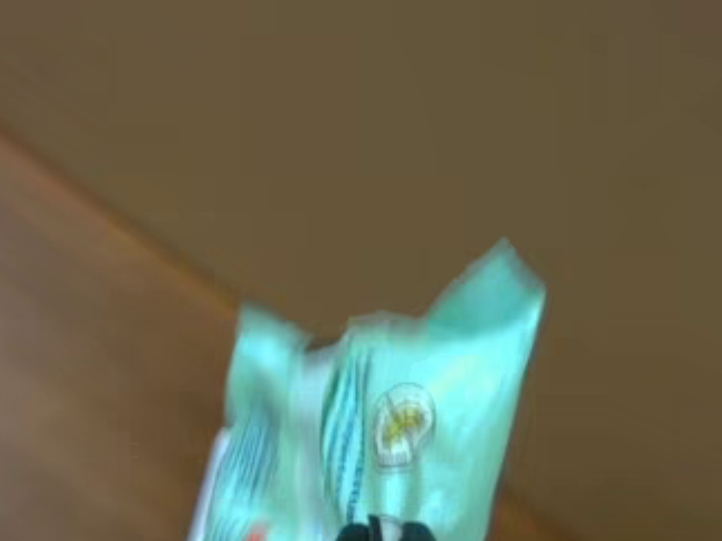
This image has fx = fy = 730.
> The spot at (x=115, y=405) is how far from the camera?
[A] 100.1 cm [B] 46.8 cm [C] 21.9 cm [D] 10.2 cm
B
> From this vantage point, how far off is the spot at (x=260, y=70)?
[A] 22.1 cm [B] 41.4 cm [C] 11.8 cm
B
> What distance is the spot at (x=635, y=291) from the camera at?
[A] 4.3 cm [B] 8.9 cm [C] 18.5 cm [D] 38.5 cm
D
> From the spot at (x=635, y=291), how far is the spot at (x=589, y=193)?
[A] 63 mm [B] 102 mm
A
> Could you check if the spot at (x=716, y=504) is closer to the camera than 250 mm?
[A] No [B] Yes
A
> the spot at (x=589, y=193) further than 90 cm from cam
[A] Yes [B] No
B
